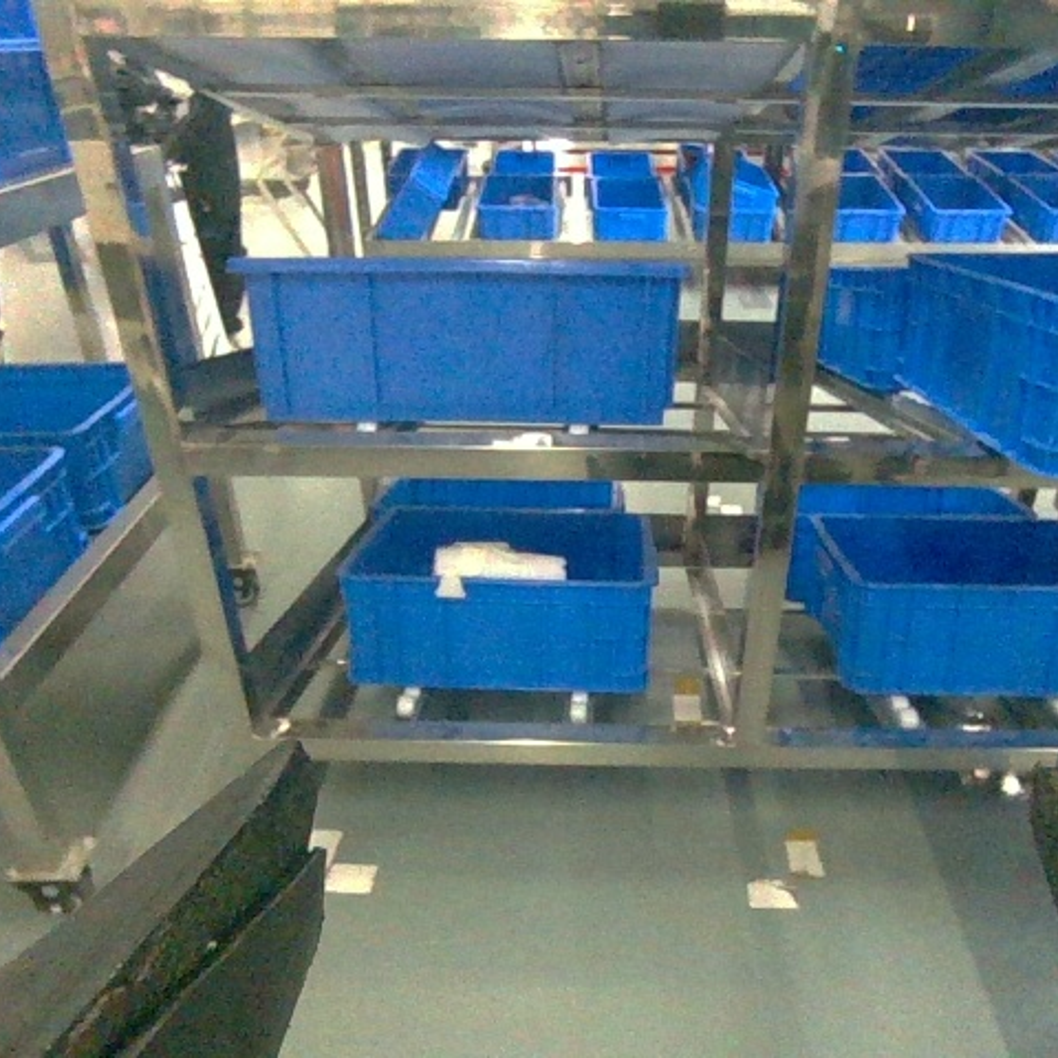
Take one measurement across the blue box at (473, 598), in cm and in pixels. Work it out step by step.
True size ≈ 39.6 cm
Edges: (344, 596), (648, 602)
Apparent size = √((648 − 344)² + (602 − 596)²) = 304 px
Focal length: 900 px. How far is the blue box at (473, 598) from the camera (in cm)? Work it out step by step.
Depth = focal length × true size / apparent size = 900 × 39.6 / 304 = 117.2 cm
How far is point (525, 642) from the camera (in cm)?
118.2
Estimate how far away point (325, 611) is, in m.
1.475
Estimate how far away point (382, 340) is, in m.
0.933
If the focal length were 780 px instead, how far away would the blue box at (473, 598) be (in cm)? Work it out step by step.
Depth = focal length × true size / apparent size = 780 × 39.6 / 304 = 101.6 cm
